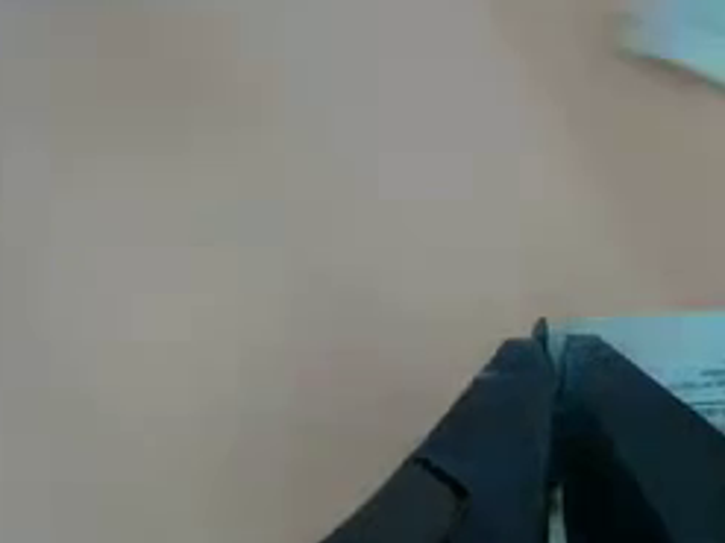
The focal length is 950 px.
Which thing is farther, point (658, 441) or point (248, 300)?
point (248, 300)

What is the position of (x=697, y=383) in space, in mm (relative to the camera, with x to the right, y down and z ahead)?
(42, 14, 117)

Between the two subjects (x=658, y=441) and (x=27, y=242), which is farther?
(x=27, y=242)

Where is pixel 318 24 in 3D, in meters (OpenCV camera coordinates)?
(-0.006, -0.036, 0.138)

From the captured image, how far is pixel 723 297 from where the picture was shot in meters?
0.122

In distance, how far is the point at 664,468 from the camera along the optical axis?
0.237 feet

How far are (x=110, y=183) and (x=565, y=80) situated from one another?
0.215ft

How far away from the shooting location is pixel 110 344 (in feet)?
0.423

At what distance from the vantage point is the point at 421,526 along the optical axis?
65 mm

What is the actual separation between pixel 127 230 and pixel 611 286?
66 mm

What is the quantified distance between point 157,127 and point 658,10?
7.4 cm

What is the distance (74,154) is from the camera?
0.136m

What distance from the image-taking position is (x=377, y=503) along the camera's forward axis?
2.71 inches

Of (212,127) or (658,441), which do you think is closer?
(658,441)

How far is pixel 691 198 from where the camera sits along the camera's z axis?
12.6 centimetres

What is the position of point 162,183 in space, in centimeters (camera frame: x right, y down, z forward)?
(-2.7, -1.2, 13.4)

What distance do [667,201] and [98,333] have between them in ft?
0.257

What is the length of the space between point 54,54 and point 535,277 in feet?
0.253

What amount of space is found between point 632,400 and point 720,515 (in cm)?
2.2

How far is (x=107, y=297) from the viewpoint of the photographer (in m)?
0.131

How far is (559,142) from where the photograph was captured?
0.130 m
